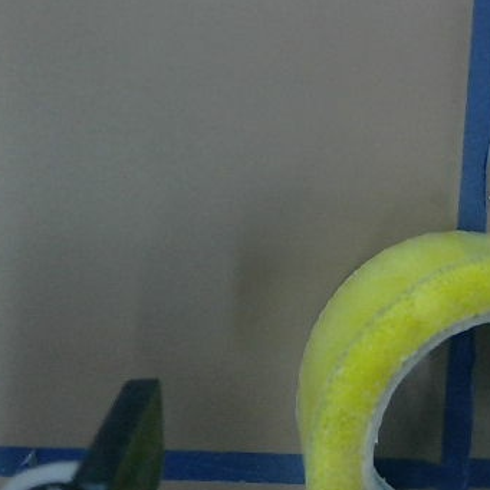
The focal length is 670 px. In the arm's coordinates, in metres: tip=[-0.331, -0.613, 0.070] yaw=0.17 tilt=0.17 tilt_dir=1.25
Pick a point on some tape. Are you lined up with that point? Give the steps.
Tape: pixel (433, 288)
Going straight down, the gripper lands at: (350, 378)
Gap right in the picture ≈ 0.023 m
Gap up in the picture ≈ 0.023 m
Picture right, in the arm's axes = (cos(yaw), sin(yaw)) = (cos(0.17), sin(0.17)) = (0.986, 0.169)
Picture up, in the arm's axes = (-sin(yaw), cos(yaw)) = (-0.169, 0.986)
Move = gap right × picture right + gap up × picture up = 0.023 × (0.986, 0.169) + 0.023 × (-0.169, 0.986) = (0.019, 0.027) m
New position = tip + move = (-0.331, -0.613) + (0.019, 0.027) = (-0.312, -0.586) m
Length of the move = √(0.019² + 0.027²) = 0.033 m
Lined up (within 0.02 m)? 0.033 ≥ 0.02, so no
